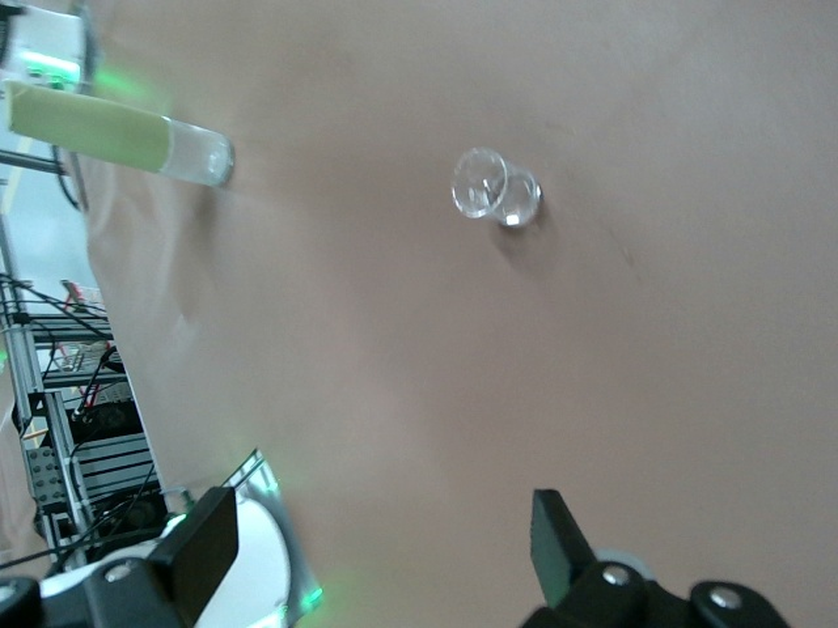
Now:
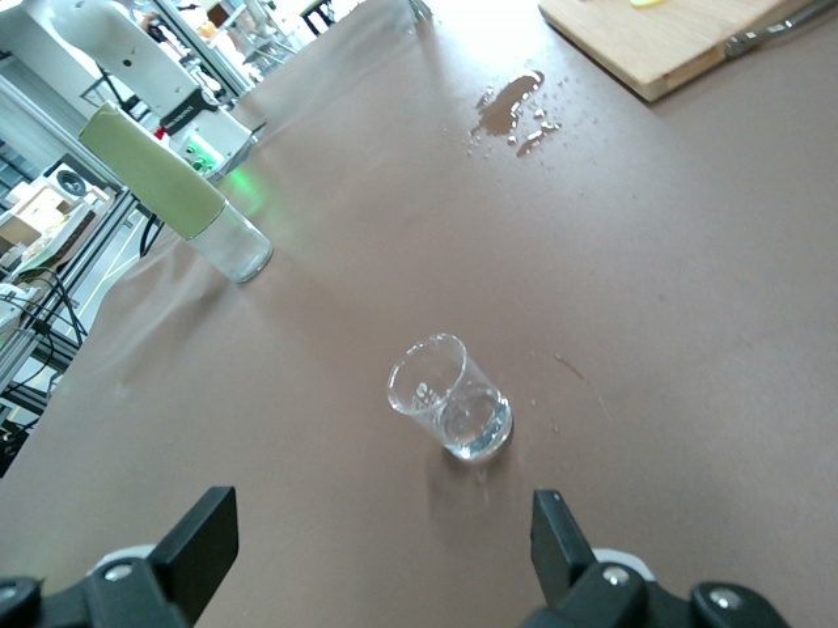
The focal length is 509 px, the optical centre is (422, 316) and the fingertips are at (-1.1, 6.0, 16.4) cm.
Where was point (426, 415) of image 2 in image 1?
[494, 208]
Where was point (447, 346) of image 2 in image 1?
[481, 155]
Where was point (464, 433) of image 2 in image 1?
[511, 207]
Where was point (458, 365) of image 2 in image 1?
[491, 165]
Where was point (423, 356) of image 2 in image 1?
[466, 170]
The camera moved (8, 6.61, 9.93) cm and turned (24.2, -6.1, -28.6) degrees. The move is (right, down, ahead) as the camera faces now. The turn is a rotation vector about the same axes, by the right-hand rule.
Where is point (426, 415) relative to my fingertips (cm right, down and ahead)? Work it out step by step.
Match in image 1: (494, 208)
Lens distortion: small
With the camera's turn undone = (494, 208) rotated by (-24.2, 6.1, 28.6) degrees = (541, 482)
Disparity in x = 541 - 426 = 115 px
Pixels from centre = 541 - 422 = 119 px
Depth = (focal length * move right - pixels from centre * move ahead) / disparity = (509 * 8 - 119 * 9.93) / 115 = (4072 - 1181.67) / 115 = 2890.33 / 115 = 25.1 cm
Right of the camera = (x - centre x) * depth / focal length = (426 - 422) * 25.1 / 509 = 0.2 cm
Down from the camera = (y - centre y) * depth / focal length = (415 - 316) * 25.1 / 509 = 4.9 cm
Offset = (right, down, depth) - fingertips = (0.2, 4.9, 25.1) - (-1.1, 6.0, 16.4) = (1.3, -1.1, 8.7) cm
Between the fingers? no
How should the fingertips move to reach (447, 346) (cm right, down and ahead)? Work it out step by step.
Match in image 1: (481, 155)
Lens distortion: small
With the camera's turn undone = (481, 155) rotated by (-24.2, 6.1, 28.6) degrees = (550, 427)
Disparity in x = 550 - 447 = 103 px
Pixels from centre = 550 - 422 = 128 px
Depth = (focal length * move right - pixels from centre * move ahead) / disparity = (509 * 8 - 128 * 9.93) / 103 = (4072 - 1271.04) / 103 = 2800.96 / 103 = 27.2 cm
Right of the camera = (x - centre x) * depth / focal length = (447 - 422) * 27.2 / 509 = 1.3 cm
Down from the camera = (y - centre y) * depth / focal length = (346 - 316) * 27.2 / 509 = 1.6 cm
Offset = (right, down, depth) - fingertips = (1.3, 1.6, 27.2) - (-1.1, 6.0, 16.4) = (2.4, -4.4, 10.8) cm
Between the fingers? no
